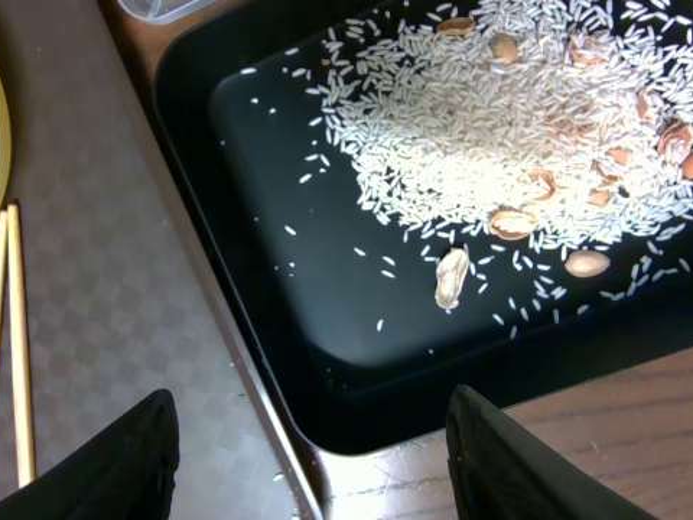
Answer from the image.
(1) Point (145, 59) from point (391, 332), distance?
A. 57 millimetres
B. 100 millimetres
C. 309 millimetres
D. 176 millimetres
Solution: D.
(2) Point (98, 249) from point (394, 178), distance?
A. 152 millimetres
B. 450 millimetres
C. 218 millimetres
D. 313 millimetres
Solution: A.
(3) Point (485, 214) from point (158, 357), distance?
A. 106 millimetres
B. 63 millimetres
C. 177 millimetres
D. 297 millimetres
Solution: C.
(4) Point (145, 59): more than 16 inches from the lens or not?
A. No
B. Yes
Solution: A.
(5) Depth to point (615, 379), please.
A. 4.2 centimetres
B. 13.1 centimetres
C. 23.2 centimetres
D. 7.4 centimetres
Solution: C.
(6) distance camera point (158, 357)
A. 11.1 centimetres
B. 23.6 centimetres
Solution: B.
